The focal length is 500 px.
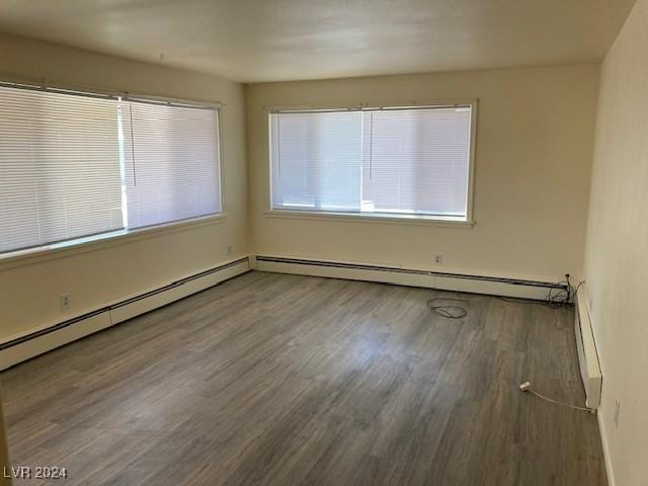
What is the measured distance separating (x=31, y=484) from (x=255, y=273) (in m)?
4.15

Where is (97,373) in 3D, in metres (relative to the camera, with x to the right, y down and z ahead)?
(-1.60, 0.92, 3.54)

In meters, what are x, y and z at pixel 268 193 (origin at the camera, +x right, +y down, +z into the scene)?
(-0.71, -0.63, 6.45)

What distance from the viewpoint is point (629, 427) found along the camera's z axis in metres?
2.05

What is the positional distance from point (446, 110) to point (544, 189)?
1.30 meters

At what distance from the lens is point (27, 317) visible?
3783 mm

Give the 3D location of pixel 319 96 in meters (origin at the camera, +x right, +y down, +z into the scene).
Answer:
(-0.05, -1.72, 5.91)

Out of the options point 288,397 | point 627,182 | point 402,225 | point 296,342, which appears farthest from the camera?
point 402,225

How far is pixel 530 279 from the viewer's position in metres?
5.20

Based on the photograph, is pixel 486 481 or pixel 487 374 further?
pixel 487 374

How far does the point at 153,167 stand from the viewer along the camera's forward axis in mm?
4926

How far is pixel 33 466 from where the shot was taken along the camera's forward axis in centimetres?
249

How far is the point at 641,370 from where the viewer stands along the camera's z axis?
6.24ft

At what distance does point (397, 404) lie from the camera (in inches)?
123

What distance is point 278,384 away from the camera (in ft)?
11.1

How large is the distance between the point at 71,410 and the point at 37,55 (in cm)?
257

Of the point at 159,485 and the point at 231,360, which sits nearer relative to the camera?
the point at 159,485

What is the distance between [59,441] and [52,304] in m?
1.57

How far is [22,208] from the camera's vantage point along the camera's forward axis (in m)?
3.68

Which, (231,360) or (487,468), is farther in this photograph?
(231,360)

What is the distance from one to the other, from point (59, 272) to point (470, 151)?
405cm

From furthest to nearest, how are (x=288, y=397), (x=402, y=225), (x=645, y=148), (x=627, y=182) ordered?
(x=402, y=225), (x=288, y=397), (x=627, y=182), (x=645, y=148)

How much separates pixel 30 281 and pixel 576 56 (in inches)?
188
